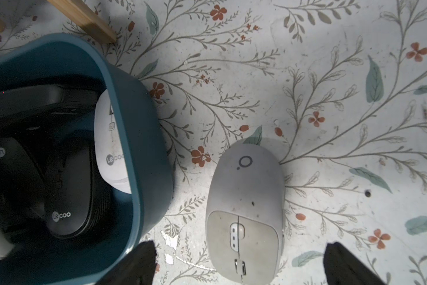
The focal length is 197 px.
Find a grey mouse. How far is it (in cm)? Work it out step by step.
Pixel: (244, 211)
Edge pixels: (206, 212), (283, 215)
Apparent span = √((283 − 206)² + (215 − 212)²) = 77 px
Actual span ≈ 6.0 cm
Depth = focal length × actual span / apparent span = 197 × 6.0 / 77 = 15.4 cm
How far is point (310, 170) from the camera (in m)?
0.170
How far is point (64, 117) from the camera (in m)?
0.207
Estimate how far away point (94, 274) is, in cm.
12.9
